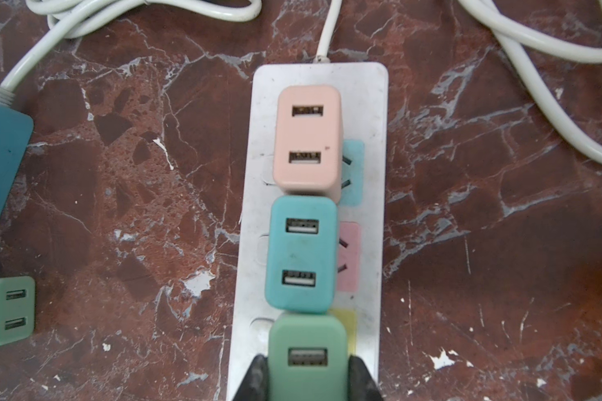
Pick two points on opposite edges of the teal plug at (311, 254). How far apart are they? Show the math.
Physical size ≈ 2.6 cm
Opposite edges: (268, 251), (337, 256)
Apparent size = √((337 − 268)² + (256 − 251)²) = 69 px
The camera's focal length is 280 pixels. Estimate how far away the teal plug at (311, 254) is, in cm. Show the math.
Distance = focal length × physical size / apparent size = 280 × 2.6 / 69 = 10.6 cm
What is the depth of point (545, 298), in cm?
15.7
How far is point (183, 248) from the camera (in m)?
0.191
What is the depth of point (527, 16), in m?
0.175
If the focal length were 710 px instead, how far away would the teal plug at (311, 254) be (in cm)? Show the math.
Distance = focal length × physical size / apparent size = 710 × 2.6 / 69 = 26.8 cm
